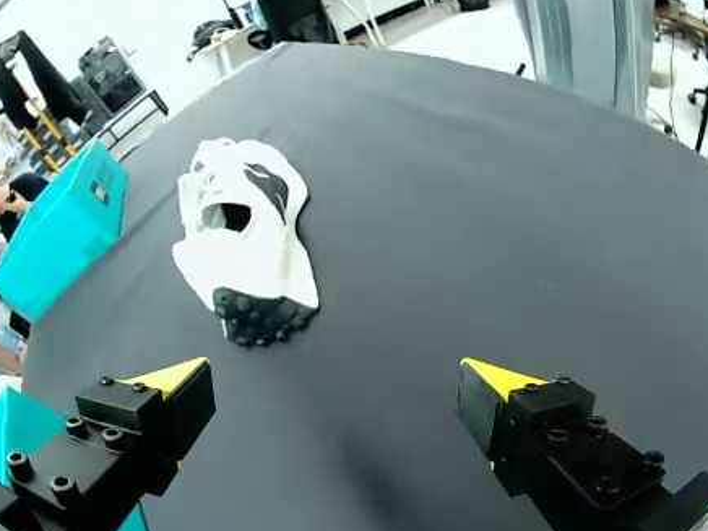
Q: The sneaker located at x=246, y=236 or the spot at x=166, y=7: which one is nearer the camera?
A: the sneaker located at x=246, y=236
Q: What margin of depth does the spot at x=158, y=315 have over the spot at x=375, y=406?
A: 133 mm
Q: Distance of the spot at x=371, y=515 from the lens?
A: 174 mm
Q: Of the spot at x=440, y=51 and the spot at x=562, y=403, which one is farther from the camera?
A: the spot at x=440, y=51
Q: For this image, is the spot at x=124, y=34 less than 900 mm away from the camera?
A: no
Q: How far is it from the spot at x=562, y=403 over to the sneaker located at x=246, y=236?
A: 235 mm
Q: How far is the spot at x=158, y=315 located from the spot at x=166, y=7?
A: 3212 mm
